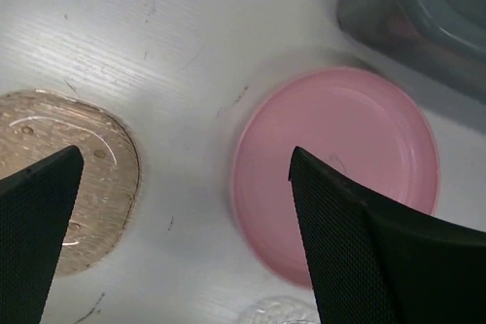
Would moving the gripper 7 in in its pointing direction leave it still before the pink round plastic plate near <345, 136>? No
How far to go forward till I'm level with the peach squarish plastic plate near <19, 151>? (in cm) 8.9 cm or so.
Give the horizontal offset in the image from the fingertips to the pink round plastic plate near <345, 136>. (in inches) 5.6 in to the right.
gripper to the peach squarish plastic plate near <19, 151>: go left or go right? I'd say left.
